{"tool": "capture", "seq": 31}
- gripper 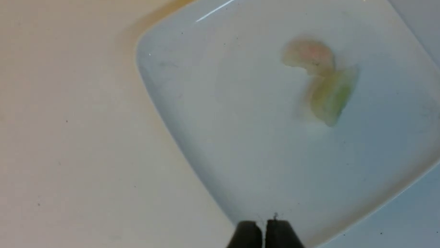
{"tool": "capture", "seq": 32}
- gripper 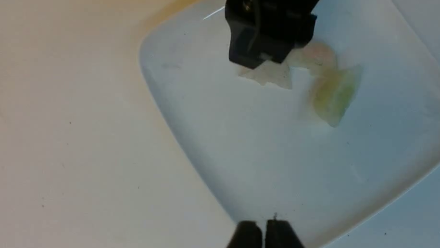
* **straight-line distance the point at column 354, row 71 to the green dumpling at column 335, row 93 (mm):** 34
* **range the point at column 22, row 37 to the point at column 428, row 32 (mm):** 366
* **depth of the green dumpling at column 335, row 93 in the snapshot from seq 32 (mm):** 371
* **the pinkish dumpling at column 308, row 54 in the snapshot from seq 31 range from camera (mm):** 390
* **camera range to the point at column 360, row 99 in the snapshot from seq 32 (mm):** 381
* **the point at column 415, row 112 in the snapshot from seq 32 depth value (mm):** 380
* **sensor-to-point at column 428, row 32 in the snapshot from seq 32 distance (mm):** 407
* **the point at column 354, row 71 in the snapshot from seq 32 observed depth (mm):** 387
